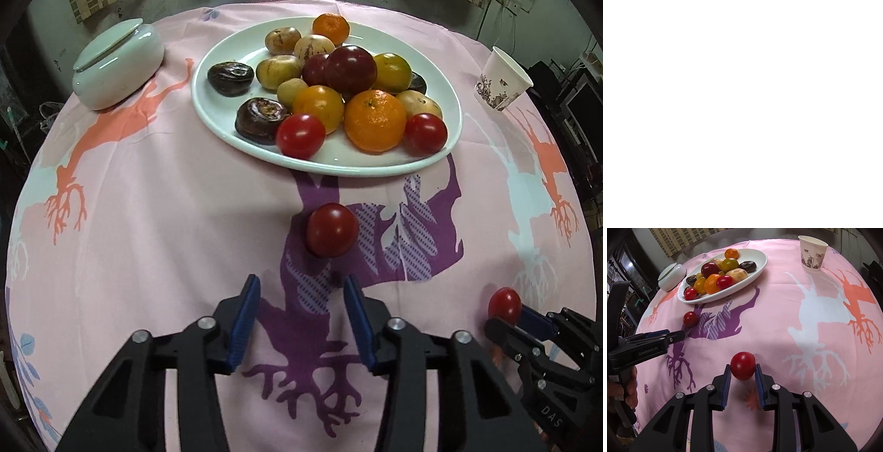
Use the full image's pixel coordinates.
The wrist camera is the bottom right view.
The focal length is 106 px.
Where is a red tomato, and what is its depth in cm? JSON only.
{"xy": [742, 368], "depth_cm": 10.8}
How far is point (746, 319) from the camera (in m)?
0.169
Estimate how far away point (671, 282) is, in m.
0.301
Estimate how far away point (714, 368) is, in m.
0.151
